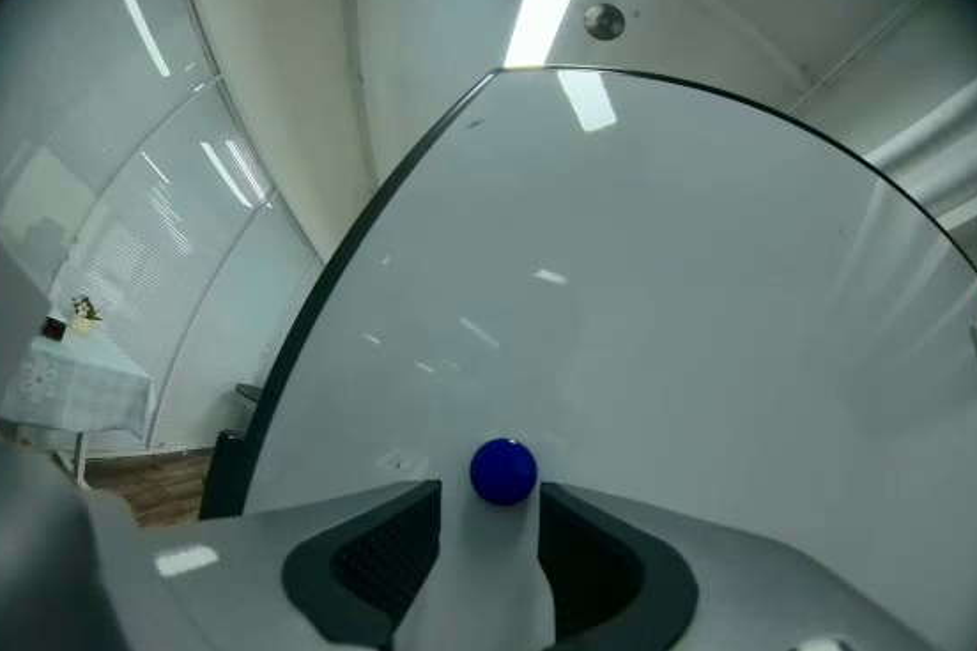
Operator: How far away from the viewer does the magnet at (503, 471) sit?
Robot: 11.1 centimetres
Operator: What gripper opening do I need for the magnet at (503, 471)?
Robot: 3.0 centimetres
